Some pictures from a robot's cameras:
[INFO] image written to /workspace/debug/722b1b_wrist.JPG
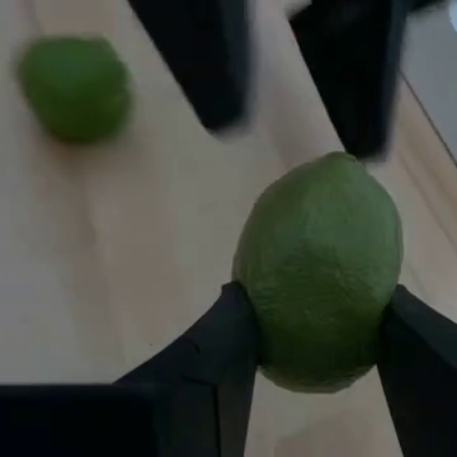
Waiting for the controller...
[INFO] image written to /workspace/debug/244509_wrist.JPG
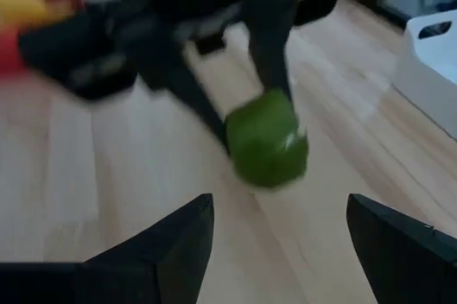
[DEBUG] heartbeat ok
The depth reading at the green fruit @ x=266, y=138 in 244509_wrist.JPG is 13.5cm.
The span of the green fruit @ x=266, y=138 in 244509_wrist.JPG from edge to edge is 3.8cm.
